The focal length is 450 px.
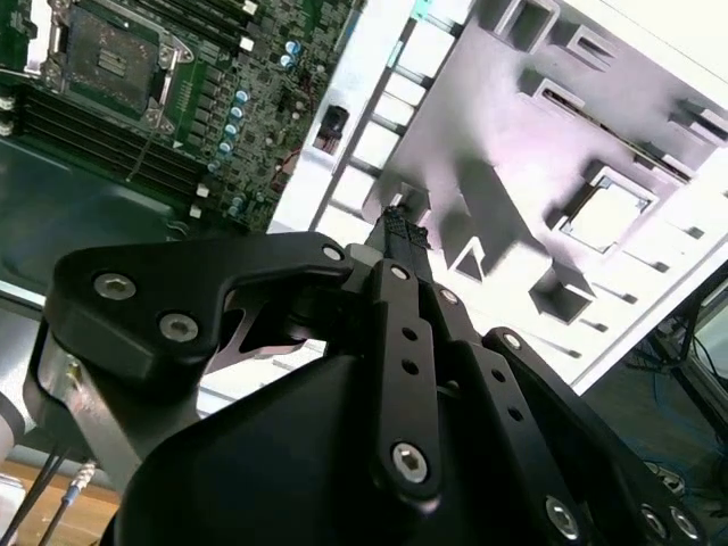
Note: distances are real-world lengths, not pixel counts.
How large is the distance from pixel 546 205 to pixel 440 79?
0.451ft

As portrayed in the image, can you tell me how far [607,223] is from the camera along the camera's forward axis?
14.34 inches

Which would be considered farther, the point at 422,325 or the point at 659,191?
the point at 659,191

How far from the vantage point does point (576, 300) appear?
0.392 metres

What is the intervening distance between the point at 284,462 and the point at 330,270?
5.3 centimetres

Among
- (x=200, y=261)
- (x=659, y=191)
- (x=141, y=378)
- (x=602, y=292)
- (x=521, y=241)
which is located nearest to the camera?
(x=141, y=378)

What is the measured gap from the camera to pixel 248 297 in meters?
0.094

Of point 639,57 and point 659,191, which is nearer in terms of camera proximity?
point 639,57

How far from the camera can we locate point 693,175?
332mm

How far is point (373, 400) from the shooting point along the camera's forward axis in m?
0.072

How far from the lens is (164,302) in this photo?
0.075 metres

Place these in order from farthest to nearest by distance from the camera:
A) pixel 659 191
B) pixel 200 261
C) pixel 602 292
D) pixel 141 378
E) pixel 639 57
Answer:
pixel 602 292
pixel 659 191
pixel 639 57
pixel 200 261
pixel 141 378

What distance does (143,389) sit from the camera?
2.72 inches

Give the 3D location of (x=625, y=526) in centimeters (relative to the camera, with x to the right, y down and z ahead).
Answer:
(4.5, 4.3, 7.6)

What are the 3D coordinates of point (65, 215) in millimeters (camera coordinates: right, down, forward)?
(-205, -38, 308)

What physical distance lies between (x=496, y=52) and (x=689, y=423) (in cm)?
192.9

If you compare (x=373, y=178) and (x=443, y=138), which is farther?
(x=373, y=178)

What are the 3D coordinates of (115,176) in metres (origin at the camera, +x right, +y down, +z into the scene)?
(-0.198, -0.076, 0.360)

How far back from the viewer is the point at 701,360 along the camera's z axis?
1117 mm

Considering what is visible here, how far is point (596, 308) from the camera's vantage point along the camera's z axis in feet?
1.435

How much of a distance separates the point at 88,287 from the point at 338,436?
0.150ft

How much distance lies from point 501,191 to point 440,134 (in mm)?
72

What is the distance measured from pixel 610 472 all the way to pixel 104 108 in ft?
1.238
